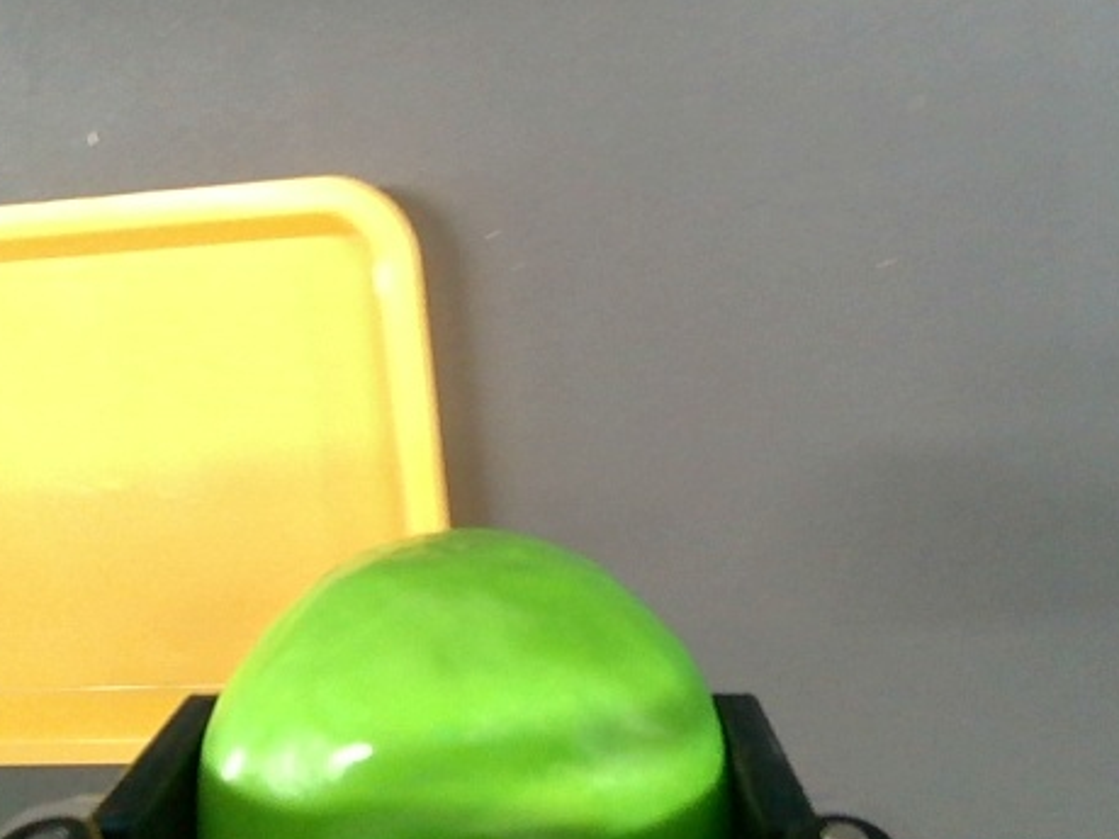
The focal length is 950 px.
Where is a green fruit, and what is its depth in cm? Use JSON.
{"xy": [460, 781], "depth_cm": 12.1}
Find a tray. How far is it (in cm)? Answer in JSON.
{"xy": [409, 344], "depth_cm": 39.1}
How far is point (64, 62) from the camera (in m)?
0.406
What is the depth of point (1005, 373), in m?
0.401
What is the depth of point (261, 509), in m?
0.443
